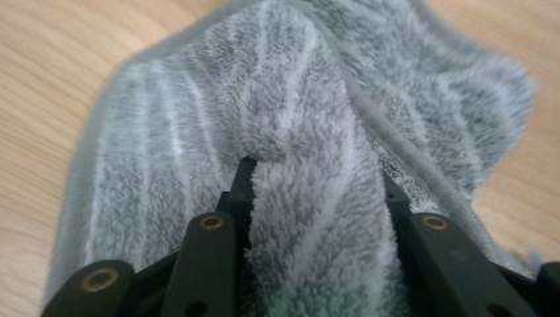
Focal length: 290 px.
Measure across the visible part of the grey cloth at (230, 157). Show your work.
Actual span ~ 15.8 cm
Endpoints: (75, 157), (499, 157)
Apparent span = 499 - 75 = 424 px
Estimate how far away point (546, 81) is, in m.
0.132
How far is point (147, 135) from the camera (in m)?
0.109
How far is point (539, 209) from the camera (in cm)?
12.1
